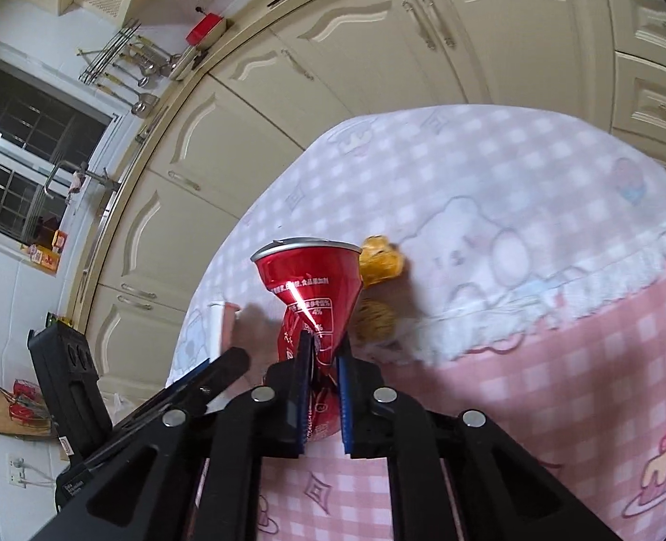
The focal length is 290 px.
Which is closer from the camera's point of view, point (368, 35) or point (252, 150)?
point (368, 35)

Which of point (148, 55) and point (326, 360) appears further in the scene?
point (148, 55)

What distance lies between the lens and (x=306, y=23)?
523 mm

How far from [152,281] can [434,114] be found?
39.73 inches

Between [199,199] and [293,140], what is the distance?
52.1cm

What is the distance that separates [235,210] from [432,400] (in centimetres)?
108.1

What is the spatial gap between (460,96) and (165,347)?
129.4 centimetres

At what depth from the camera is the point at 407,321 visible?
16.4cm

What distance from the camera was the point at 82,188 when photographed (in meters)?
0.962

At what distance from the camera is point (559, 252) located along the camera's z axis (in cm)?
12.1

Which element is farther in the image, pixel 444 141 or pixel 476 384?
pixel 444 141

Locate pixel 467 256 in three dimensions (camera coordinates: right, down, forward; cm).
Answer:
(7.8, -0.8, 15.4)

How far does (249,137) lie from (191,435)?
1176 millimetres

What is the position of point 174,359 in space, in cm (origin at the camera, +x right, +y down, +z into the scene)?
(-20.4, 11.6, 32.0)

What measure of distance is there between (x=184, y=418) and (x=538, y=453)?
157mm

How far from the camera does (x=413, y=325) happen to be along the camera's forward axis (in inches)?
6.34

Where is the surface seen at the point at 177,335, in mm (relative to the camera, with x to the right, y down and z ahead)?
(-606, 255, 993)

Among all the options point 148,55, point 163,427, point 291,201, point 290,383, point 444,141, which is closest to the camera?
point 163,427

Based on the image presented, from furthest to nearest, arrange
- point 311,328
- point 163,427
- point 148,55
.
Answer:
point 148,55
point 311,328
point 163,427

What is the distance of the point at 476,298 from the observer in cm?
14.4

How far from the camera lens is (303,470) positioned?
17.0cm

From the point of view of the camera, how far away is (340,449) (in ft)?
0.532

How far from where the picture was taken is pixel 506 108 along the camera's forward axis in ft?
0.529
